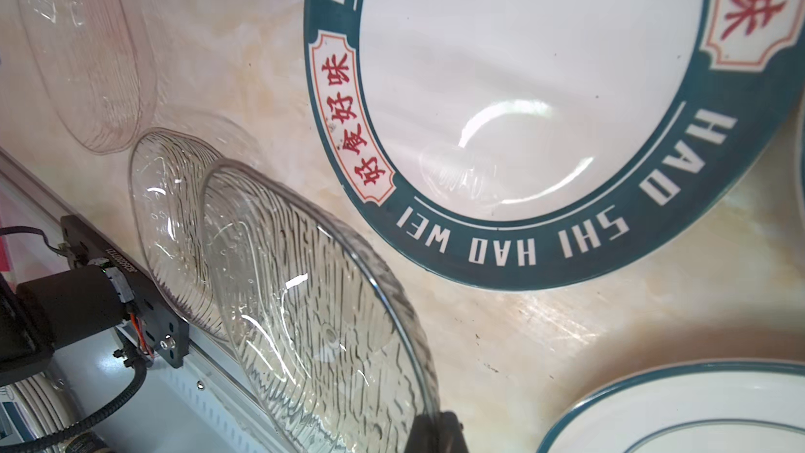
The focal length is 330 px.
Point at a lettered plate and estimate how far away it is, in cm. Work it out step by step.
Position in the image: (543, 111)
Endpoints: (318, 128), (775, 128)
Apparent size = 775 - 318 = 457 px
Real size: about 17.3 cm
Distance from the camera = focal length * real size / apparent size = 330 * 17.3 / 457 = 12.5 cm
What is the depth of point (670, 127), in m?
0.112
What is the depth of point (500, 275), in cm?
14.6
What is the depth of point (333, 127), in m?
0.163
